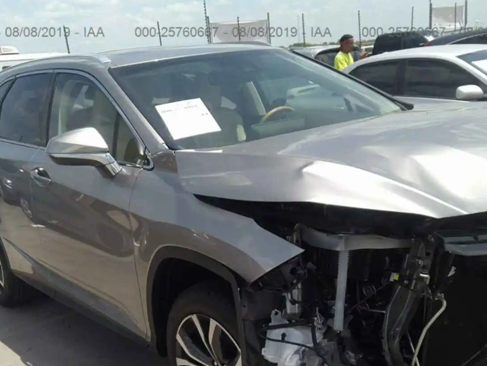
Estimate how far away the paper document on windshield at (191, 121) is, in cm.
331.1
